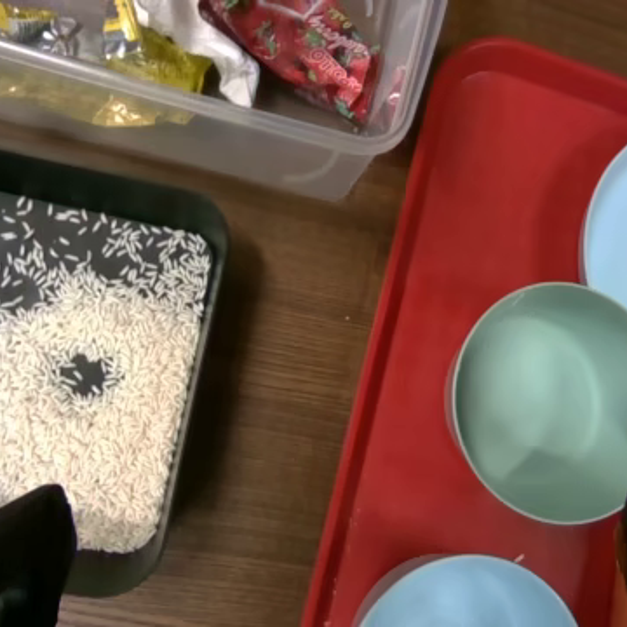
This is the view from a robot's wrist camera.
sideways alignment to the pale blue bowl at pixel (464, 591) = right by 6.1 centimetres
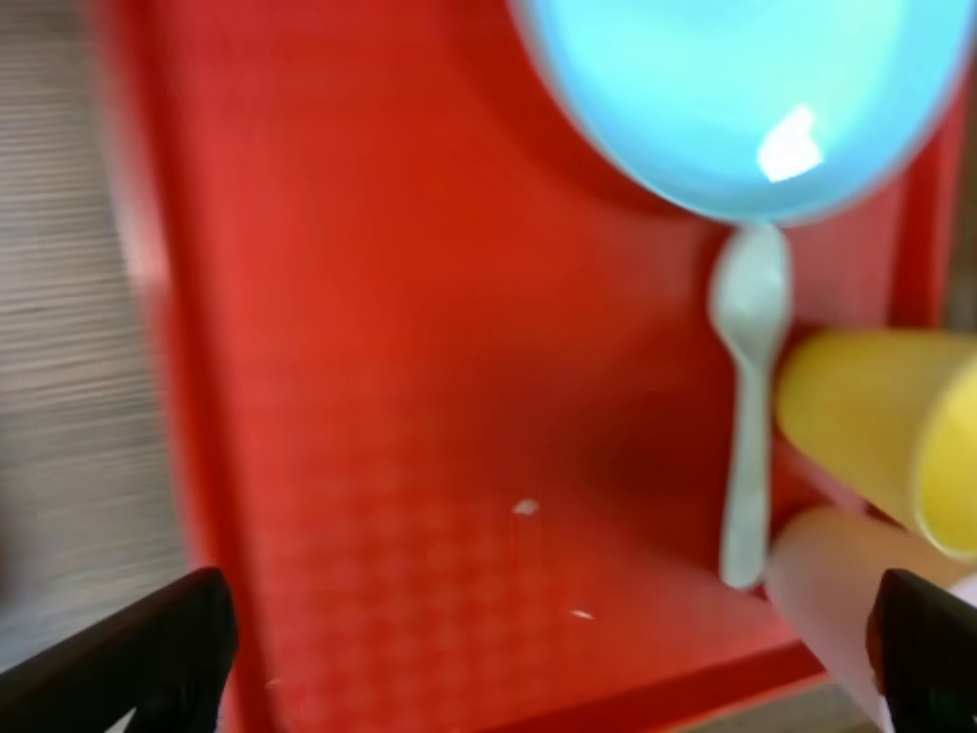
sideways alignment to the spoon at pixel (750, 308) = right by 7.6 centimetres
